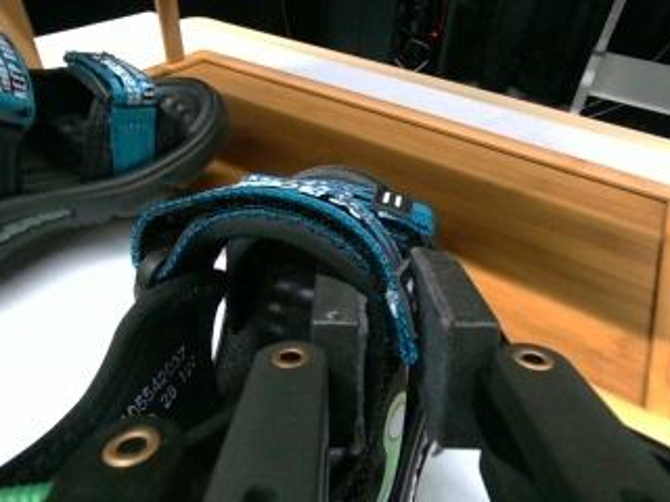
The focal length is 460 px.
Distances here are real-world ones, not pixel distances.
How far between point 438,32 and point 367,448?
2015mm

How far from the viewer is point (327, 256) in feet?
0.277

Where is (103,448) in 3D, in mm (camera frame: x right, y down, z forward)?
(-27, 23, 52)

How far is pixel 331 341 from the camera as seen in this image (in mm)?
70

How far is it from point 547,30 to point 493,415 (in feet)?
7.776

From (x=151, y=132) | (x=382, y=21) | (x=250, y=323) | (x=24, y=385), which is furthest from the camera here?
(x=382, y=21)

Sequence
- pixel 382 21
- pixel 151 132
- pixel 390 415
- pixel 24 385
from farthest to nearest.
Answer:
1. pixel 382 21
2. pixel 151 132
3. pixel 24 385
4. pixel 390 415

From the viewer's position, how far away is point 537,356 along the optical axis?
6.6cm

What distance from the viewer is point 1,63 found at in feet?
0.563

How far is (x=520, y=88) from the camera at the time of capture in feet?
7.251

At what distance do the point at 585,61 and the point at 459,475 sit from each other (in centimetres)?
229.0

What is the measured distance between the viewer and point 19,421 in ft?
0.580

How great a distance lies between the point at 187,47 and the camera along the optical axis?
0.518 m

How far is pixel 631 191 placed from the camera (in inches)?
12.34

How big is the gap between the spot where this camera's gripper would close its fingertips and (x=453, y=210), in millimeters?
189

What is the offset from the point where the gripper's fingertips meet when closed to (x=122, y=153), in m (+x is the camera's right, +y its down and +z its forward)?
(-0.111, -0.053, 0.104)

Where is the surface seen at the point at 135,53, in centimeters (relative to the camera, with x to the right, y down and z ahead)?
(-21.6, -21.4, 49.0)

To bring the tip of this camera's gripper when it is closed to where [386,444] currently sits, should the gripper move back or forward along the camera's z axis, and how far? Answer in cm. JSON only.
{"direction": "back", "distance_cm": 2.9}

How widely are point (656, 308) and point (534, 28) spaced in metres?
2.202

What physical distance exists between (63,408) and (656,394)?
0.797 ft

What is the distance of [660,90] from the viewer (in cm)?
160.6

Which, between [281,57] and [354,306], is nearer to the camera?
[354,306]

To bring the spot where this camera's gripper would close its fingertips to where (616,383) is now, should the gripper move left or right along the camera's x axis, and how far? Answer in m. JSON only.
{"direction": "right", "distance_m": 0.112}

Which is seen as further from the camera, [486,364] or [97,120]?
[97,120]

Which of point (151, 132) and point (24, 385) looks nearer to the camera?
point (24, 385)

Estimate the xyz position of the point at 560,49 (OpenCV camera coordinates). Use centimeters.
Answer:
(100.7, -90.3, 201.3)

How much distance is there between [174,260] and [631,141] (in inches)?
16.61
